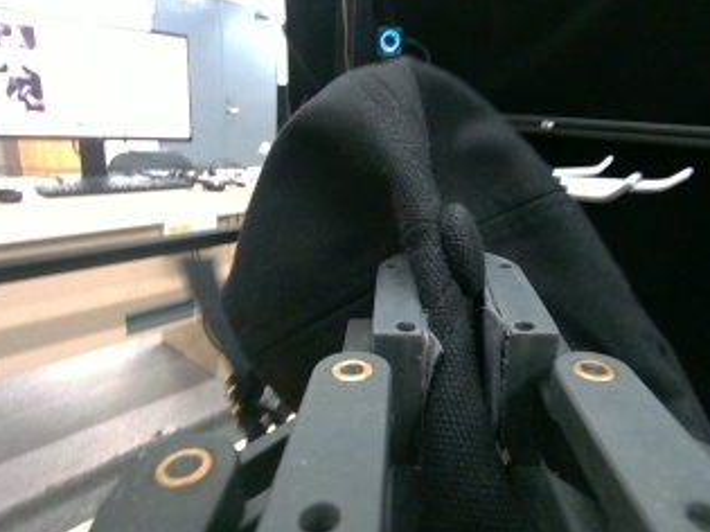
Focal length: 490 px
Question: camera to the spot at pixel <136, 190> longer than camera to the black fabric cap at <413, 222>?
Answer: yep

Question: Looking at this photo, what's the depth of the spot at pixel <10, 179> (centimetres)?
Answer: It's roughly 157.5 centimetres from the lens.

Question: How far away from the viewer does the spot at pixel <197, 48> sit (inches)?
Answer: I'd say 177.1 inches.

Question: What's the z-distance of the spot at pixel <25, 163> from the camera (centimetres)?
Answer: The depth is 166.5 centimetres.

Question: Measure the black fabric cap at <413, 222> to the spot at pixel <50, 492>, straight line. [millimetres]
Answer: About 1600 millimetres apart.

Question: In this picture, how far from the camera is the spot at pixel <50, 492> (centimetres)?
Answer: It's 134.6 centimetres away.

